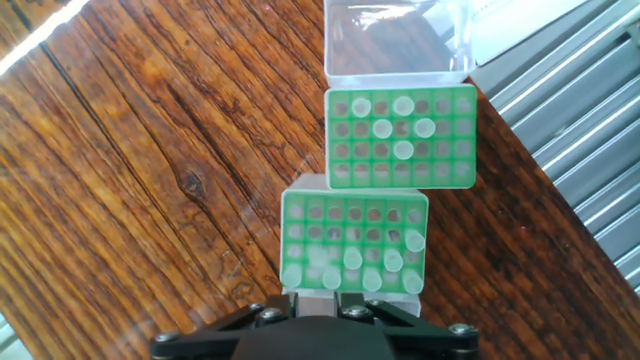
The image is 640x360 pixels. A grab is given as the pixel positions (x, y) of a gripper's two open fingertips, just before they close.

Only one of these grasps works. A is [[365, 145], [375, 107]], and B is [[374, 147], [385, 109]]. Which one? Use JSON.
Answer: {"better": "B", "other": "blocked"}

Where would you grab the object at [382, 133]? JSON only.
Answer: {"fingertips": [[370, 150], [392, 108]]}

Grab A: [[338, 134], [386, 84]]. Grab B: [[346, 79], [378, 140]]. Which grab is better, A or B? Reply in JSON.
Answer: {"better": "A", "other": "blocked"}

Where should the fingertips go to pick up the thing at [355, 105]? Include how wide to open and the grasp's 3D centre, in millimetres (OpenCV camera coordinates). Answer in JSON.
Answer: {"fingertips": [[339, 121], [383, 95]], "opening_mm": 41, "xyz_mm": [32, -56, 374]}

